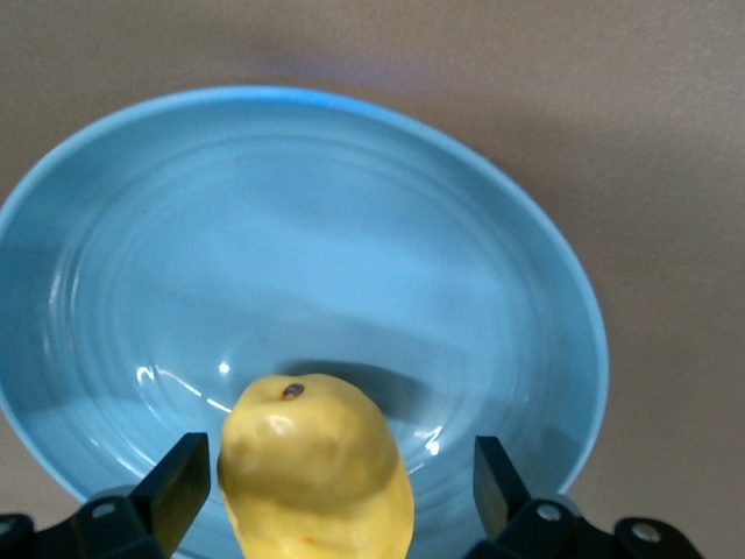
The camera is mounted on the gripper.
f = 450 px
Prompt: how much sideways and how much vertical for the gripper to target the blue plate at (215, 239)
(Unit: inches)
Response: 1.6 to the left, then 3.0 up

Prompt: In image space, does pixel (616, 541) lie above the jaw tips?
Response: no

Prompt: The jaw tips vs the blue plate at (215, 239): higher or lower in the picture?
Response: lower

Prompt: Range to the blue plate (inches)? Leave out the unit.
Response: 5.6

